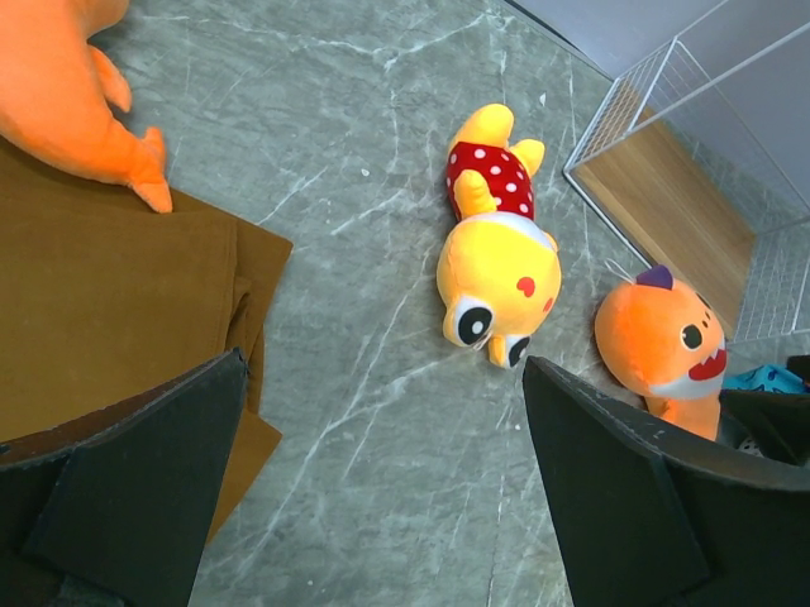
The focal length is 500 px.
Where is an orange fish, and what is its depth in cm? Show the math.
Pixel: (660, 334)
Endpoints: (636, 392), (714, 313)
Apparent size = √((714 - 636)² + (392 - 313)²) = 111 px
True size ≈ 10.0 cm
Distance = focal length · true size / apparent size = 500 · 10.0 / 111 = 45.0 cm
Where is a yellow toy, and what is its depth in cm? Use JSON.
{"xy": [499, 275], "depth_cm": 35.4}
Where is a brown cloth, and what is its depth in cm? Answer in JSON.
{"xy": [122, 296], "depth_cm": 25.1}
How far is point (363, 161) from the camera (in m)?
0.420
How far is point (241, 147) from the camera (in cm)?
37.2
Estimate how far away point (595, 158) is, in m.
0.544
